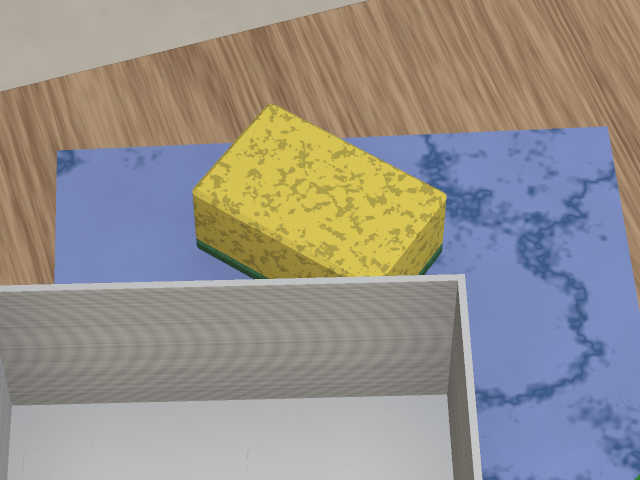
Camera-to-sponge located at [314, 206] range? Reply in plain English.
I'd estimate 0.871m.
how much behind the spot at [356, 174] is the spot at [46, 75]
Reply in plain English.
0.871m more distance.
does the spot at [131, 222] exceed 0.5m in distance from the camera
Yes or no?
yes
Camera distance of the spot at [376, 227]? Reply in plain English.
0.865m from the camera.
